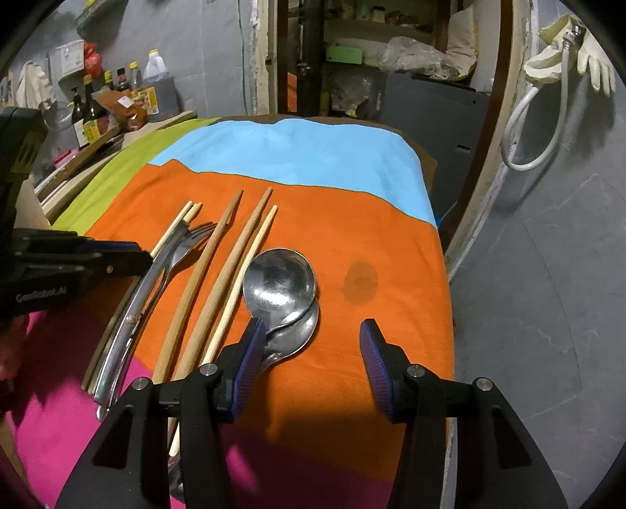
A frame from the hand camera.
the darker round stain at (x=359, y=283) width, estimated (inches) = 0.8
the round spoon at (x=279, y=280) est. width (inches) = 1.7
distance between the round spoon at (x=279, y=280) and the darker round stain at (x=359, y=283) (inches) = 2.0
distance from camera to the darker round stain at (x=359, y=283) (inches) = 5.8
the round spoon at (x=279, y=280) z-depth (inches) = 5.2
